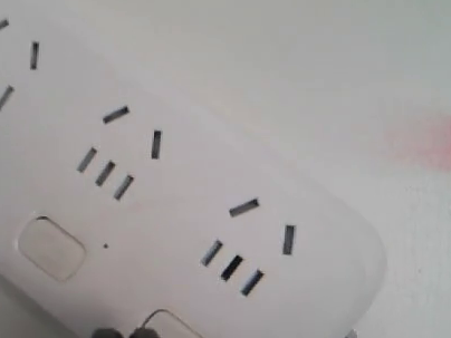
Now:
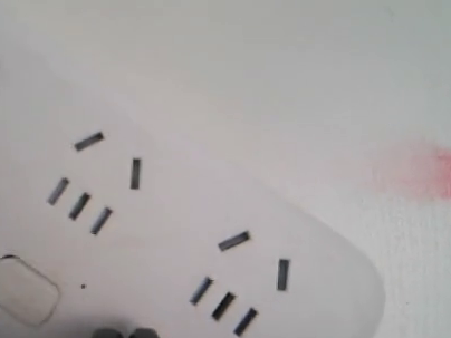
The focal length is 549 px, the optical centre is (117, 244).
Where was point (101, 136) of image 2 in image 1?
[126, 110]
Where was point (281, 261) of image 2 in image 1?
[288, 227]
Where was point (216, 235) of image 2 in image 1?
[227, 202]
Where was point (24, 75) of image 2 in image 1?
[59, 55]
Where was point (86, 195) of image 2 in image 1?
[111, 164]
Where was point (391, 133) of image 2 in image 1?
[409, 109]
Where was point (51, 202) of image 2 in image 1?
[80, 170]
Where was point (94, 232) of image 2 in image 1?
[117, 197]
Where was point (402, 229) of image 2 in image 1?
[417, 202]
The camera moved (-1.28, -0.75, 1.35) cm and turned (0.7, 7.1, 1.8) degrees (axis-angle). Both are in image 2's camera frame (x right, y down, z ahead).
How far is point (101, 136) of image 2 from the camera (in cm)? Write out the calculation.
Match in image 1: (126, 110)
Lens distortion: small
Corrected for the turn = (126, 110) rotated by (-0.7, -7.1, -1.8) degrees = (54, 117)
Shift in x = 54 - 101 = -47 px
Pixels from centre = 54 - 117 = -63 px
Depth = (focal length · move right - pixels from centre · move ahead) / shift = (549 · (-1.28) - (-63) · 1.35) / (-47) = (-702.72 - (-85.05)) / (-47) = -617.67 / (-47) = 13.1 cm
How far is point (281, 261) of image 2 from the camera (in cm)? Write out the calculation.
Match in image 1: (288, 227)
Lens distortion: small
Corrected for the turn = (288, 227) rotated by (-0.7, -7.1, -1.8) degrees = (215, 230)
Shift in x = 215 - 281 = -66 px
Pixels from centre = 215 - 117 = 98 px
Depth = (focal length · move right - pixels from centre · move ahead) / shift = (549 · (-1.28) - 98 · 1.35) / (-66) = (-702.72 - 132.3) / (-66) = -835.02 / (-66) = 12.7 cm
